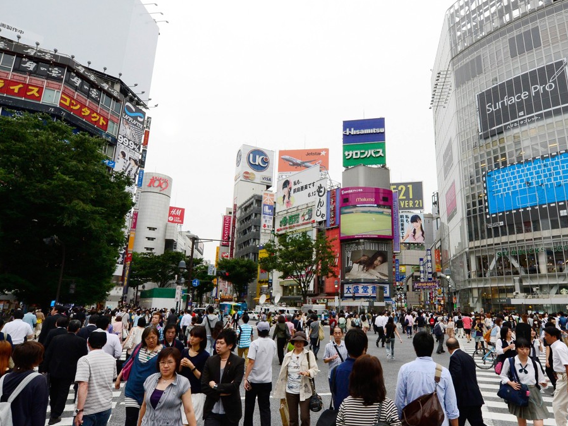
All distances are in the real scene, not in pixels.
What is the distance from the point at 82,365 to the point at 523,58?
54.6 metres

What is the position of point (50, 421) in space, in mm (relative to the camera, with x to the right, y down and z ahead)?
(-4273, 3882, 7445)

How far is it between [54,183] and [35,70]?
31.1m

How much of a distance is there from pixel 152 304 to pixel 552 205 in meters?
46.8

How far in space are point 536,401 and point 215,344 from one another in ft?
15.1

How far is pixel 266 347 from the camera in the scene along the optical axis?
6078mm

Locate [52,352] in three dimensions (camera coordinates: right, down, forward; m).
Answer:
(-3.97, 2.44, 6.99)

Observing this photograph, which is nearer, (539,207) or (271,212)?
(539,207)

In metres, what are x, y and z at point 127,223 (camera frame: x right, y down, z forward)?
(-18.75, 1.33, 48.20)

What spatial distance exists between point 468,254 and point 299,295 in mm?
29781

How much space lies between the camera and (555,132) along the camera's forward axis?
128ft

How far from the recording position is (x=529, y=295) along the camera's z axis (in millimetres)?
38032

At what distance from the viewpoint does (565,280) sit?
117ft

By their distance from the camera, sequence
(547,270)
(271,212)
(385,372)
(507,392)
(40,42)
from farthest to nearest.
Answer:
(271,212) → (40,42) → (547,270) → (385,372) → (507,392)

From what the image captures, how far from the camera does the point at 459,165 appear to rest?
5030cm

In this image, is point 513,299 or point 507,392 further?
point 513,299

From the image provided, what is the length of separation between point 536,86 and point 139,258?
68.3m

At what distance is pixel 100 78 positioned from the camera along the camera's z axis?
168 ft

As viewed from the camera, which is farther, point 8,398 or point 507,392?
point 507,392

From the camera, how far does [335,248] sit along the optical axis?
57815mm

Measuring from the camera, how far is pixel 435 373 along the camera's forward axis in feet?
12.2

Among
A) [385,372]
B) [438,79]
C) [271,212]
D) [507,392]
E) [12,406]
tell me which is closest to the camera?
[12,406]

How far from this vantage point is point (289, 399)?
5729mm
